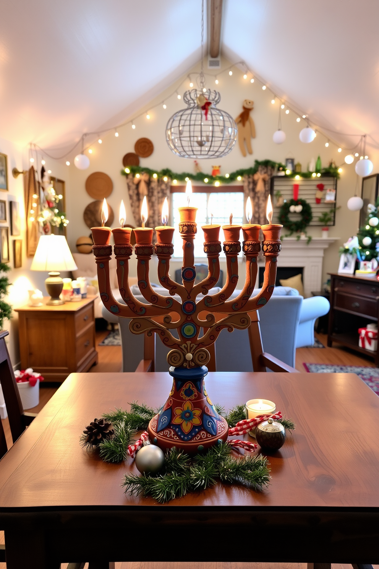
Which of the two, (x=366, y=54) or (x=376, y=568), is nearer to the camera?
(x=376, y=568)

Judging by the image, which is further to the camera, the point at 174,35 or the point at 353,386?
the point at 174,35

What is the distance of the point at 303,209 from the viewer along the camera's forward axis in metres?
6.46

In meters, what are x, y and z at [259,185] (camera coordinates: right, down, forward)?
(1.09, -1.55, 6.45)

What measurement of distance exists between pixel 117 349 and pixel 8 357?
3.57 metres

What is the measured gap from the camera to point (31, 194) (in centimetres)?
439

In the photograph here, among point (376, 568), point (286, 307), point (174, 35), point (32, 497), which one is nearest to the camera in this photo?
point (32, 497)

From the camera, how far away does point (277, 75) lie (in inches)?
216

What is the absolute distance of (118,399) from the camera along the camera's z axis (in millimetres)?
1304

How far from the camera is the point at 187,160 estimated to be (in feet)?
21.6

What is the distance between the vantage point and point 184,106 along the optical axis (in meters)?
6.55

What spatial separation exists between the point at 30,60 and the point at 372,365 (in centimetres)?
420

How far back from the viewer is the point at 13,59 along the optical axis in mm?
2992

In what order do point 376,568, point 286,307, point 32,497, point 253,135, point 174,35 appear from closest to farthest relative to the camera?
point 32,497 < point 376,568 < point 286,307 < point 174,35 < point 253,135

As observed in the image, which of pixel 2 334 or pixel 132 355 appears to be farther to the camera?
pixel 132 355

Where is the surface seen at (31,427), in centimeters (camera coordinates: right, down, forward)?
(-43, 39, 112)

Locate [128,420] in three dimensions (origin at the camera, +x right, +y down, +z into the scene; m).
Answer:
(-0.16, 0.36, 1.10)

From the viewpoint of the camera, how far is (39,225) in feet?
15.1

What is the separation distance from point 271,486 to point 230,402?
0.43 metres

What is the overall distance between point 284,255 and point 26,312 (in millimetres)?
4207

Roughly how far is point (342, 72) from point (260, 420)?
14.0 ft

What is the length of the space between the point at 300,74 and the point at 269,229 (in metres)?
4.73

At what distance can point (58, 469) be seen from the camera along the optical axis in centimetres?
90
